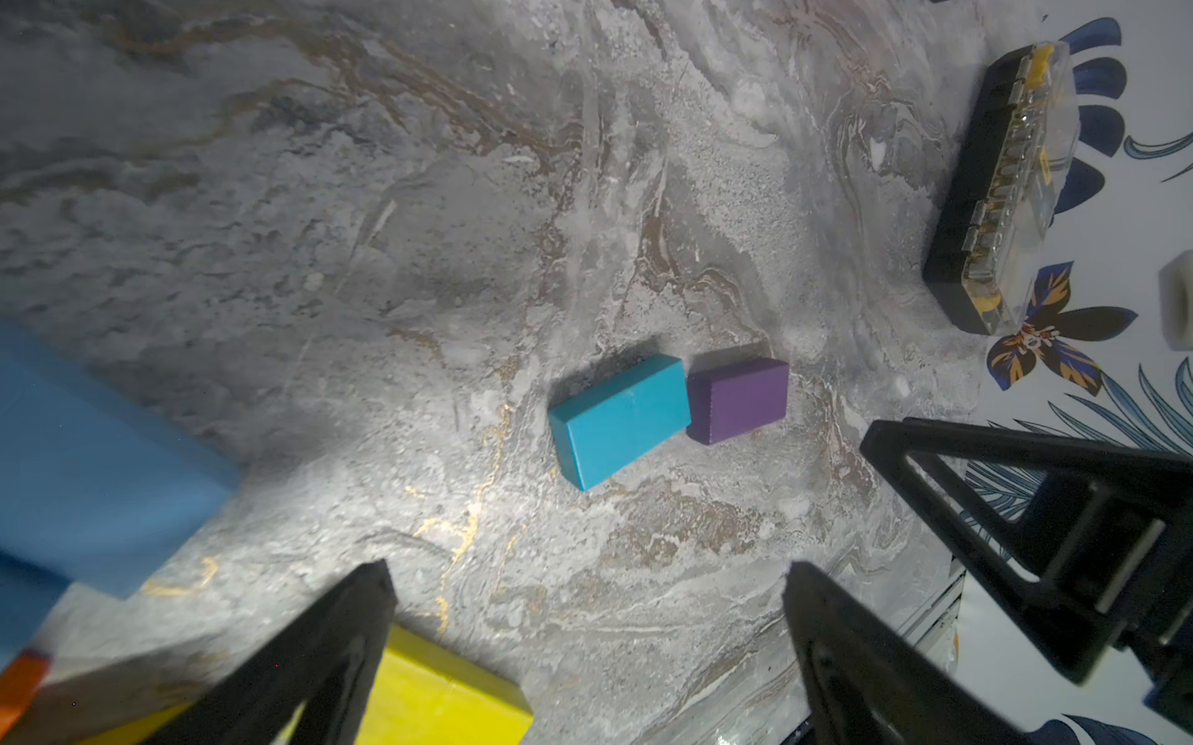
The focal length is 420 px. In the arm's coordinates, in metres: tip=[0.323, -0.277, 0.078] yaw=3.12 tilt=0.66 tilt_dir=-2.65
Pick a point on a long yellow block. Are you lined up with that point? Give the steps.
Long yellow block: at (441, 702)
Spot straight below the gripper: (483, 477)
Gap right in the picture ≈ -0.021 m
Gap up in the picture ≈ -0.066 m
Picture right, in the arm's axes = (cos(yaw), sin(yaw)) = (cos(3.12), sin(3.12)) = (-1.000, 0.022)
Picture up, in the arm's axes = (-sin(yaw), cos(yaw)) = (-0.022, -1.000)
Move = gap right · picture right + gap up · picture up = -0.021 · (-1.000, 0.022) + (-0.066) · (-0.022, -1.000) = (0.022, 0.066) m
New position = tip + move = (0.323, -0.277) + (0.022, 0.066) = (0.345, -0.211) m
Length of the move = √(0.022² + 0.066²) = 0.070 m
Lined up (within 0.02 m)? 0.070 ≥ 0.02, so no
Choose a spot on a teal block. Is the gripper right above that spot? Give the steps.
Teal block: at (619, 420)
Spot straight below the gripper: (483, 477)
Gap right in the picture ≈ 0.049 m
Gap up in the picture ≈ 0.015 m
Picture right, in the arm's axes = (cos(yaw), sin(yaw)) = (cos(3.12), sin(3.12)) = (-1.000, 0.022)
Picture up, in the arm's axes = (-sin(yaw), cos(yaw)) = (-0.022, -1.000)
Move = gap right · picture right + gap up · picture up = 0.049 · (-1.000, 0.022) + 0.015 · (-0.022, -1.000) = (-0.049, -0.014) m
New position = tip + move = (0.323, -0.277) + (-0.049, -0.014) = (0.274, -0.291) m
Length of the move = √((-0.049)² + (-0.014)²) = 0.051 m
Lined up (within 0.02 m)? 0.051 ≥ 0.02, so no
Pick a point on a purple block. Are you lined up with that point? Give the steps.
Purple block: at (735, 394)
Spot straight below the gripper: (483, 477)
Gap right in the picture ≈ 0.117 m
Gap up in the picture ≈ 0.016 m
Picture right, in the arm's axes = (cos(yaw), sin(yaw)) = (cos(3.12), sin(3.12)) = (-1.000, 0.022)
Picture up, in the arm's axes = (-sin(yaw), cos(yaw)) = (-0.022, -1.000)
Move = gap right · picture right + gap up · picture up = 0.117 · (-1.000, 0.022) + 0.016 · (-0.022, -1.000) = (-0.117, -0.013) m
New position = tip + move = (0.323, -0.277) + (-0.117, -0.013) = (0.206, -0.290) m
Length of the move = √((-0.117)² + (-0.013)²) = 0.118 m
Lined up (within 0.02 m)? 0.118 ≥ 0.02, so no
